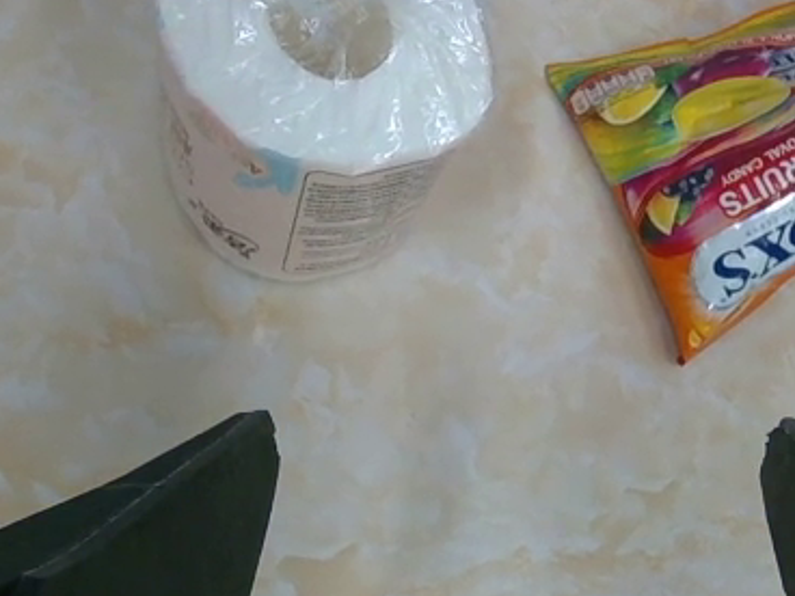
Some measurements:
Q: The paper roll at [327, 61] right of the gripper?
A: No.
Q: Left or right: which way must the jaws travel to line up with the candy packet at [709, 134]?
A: From what I can see, right.
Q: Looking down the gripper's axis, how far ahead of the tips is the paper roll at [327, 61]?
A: Something like 0.146 m.
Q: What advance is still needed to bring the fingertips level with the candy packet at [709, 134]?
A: 0.232 m more.
